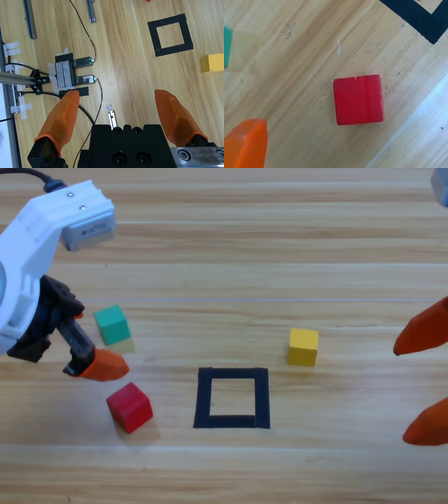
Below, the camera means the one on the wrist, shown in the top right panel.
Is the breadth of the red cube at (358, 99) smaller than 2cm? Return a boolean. False
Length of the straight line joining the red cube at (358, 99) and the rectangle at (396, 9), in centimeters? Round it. 10cm
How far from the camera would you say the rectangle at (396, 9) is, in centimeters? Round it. 31cm
